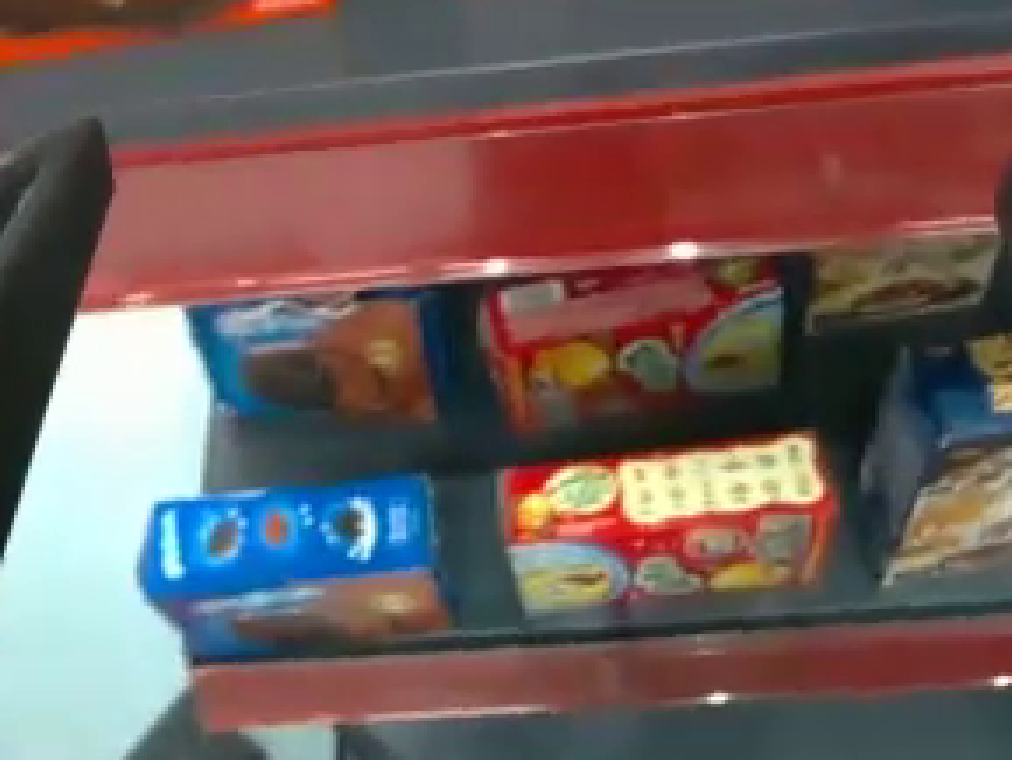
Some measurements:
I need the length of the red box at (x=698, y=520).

0.143 m

